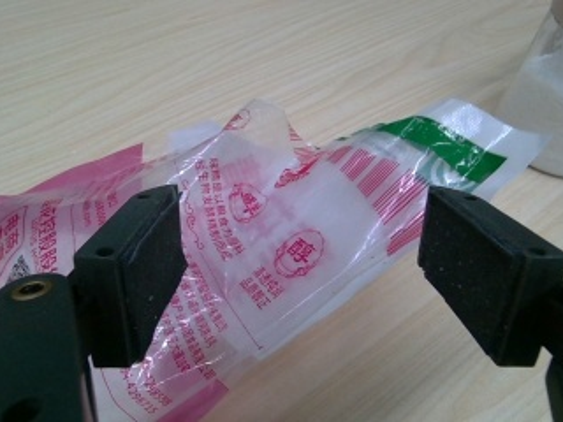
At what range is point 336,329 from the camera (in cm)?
17.1

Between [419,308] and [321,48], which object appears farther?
[321,48]

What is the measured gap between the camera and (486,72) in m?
0.299

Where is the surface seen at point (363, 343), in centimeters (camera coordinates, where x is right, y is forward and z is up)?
(3.6, 16.7, -5.8)

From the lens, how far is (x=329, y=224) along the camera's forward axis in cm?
14.0

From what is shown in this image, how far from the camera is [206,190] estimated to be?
155 mm

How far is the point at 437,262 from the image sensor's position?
0.308ft

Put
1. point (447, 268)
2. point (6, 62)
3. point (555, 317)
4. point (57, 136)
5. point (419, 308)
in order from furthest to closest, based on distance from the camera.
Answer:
point (6, 62) → point (57, 136) → point (419, 308) → point (447, 268) → point (555, 317)

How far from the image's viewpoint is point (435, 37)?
334mm

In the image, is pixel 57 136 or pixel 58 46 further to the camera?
pixel 58 46

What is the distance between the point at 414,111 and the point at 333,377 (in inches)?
7.49

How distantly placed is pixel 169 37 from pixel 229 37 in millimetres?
53

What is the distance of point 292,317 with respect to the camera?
12.3 cm

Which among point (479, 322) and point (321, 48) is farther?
point (321, 48)

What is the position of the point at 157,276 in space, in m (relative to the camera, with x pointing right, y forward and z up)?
(-0.027, 0.084, -0.015)

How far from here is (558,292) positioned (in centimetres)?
6.9

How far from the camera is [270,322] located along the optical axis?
0.121 metres

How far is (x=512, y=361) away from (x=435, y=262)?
1.08 inches

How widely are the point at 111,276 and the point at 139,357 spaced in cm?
1.9

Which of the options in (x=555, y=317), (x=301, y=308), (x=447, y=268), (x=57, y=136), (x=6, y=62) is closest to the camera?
(x=555, y=317)

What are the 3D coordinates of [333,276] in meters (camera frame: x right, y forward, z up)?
(0.017, 0.129, -0.022)

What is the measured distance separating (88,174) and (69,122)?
0.109 m

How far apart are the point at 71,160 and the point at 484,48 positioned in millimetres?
333
